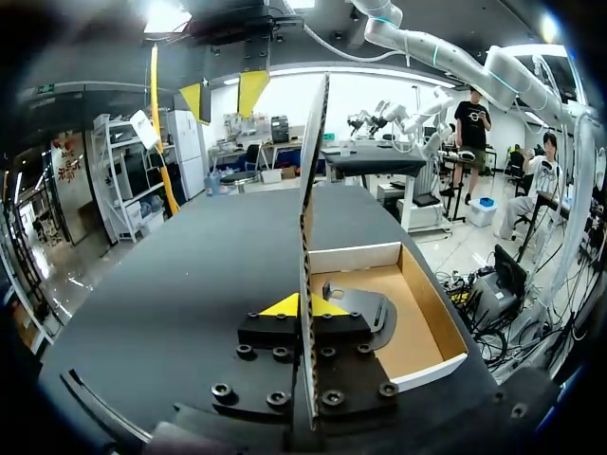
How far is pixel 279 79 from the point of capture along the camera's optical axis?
387.9 cm

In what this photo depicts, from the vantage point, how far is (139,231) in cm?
224.6

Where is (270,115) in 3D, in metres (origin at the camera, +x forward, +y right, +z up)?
(4.290, -0.826, 2.597)

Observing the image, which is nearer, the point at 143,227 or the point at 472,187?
the point at 143,227

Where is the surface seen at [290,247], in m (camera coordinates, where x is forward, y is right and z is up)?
(0.359, -0.026, -0.045)

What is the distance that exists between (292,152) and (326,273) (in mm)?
4347

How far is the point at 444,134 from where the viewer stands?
1295mm

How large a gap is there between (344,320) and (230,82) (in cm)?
547.5

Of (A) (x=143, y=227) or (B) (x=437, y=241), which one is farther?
(A) (x=143, y=227)

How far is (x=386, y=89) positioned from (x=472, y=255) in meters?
4.424

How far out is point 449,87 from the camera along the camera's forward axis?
11.966ft

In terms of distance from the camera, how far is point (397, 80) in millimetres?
3725

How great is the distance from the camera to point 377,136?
4074mm

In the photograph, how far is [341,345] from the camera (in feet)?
0.233

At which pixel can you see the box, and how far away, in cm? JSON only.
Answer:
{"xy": [432, 327], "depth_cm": 16.6}

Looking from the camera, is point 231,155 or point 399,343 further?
point 231,155

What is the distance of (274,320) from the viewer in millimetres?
81

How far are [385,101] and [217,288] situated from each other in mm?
2410
